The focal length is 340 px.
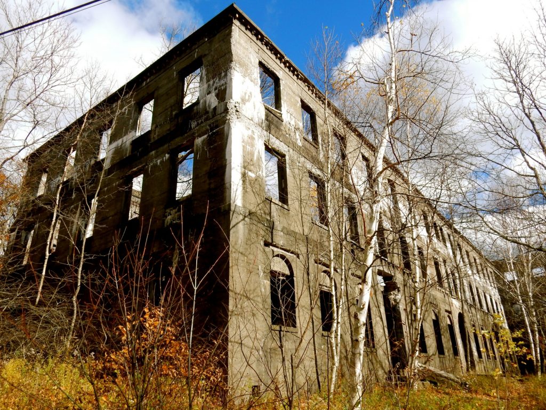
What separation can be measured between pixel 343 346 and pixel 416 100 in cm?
786

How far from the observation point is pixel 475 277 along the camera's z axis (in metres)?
31.6

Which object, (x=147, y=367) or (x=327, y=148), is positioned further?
(x=327, y=148)

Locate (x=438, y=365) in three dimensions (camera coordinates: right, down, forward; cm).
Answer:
(823, 801, 1712)

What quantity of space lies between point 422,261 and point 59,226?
1780cm

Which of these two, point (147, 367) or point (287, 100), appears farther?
point (287, 100)

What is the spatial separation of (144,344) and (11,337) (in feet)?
17.3

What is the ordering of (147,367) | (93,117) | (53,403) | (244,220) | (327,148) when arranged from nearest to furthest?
1. (147,367)
2. (53,403)
3. (244,220)
4. (327,148)
5. (93,117)

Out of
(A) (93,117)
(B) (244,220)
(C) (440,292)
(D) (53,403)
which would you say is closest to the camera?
(D) (53,403)

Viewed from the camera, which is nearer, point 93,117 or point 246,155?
point 246,155

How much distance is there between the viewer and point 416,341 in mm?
4984

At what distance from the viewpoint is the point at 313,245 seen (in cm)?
1154

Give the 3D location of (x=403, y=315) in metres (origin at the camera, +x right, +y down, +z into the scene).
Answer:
(5.98, 5.05, 15.70)

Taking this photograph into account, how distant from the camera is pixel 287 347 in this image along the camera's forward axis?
919cm

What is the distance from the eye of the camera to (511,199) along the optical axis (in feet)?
29.0

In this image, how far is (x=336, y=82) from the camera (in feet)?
35.6

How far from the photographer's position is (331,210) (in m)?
11.6

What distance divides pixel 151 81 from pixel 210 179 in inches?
289

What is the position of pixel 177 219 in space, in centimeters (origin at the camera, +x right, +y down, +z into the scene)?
(-292, 43, 1055)

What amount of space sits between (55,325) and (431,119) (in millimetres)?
11854

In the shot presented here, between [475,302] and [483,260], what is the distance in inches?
964

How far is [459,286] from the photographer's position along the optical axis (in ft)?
73.8

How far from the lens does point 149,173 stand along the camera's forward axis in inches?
487
